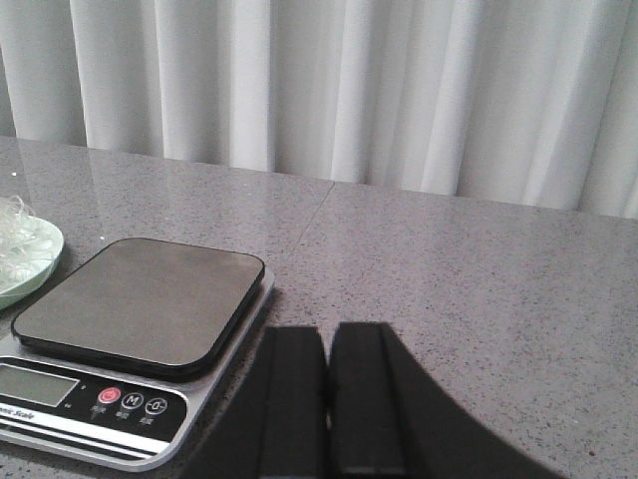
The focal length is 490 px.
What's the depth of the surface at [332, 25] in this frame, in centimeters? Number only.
65.2
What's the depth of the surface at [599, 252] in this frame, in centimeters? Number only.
55.0
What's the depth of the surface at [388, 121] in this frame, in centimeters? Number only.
69.1
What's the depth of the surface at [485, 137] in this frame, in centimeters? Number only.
67.3
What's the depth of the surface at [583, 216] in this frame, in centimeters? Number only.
64.6
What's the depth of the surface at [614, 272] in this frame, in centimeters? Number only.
50.8
